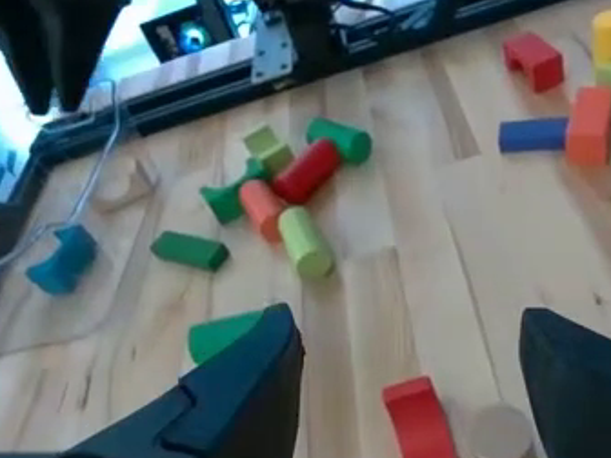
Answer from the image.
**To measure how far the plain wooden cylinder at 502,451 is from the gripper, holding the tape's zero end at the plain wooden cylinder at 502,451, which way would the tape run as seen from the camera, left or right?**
Left.

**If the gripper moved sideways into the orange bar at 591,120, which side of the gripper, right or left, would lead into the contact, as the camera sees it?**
Right.

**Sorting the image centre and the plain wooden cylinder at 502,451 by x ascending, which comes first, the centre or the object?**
The centre.

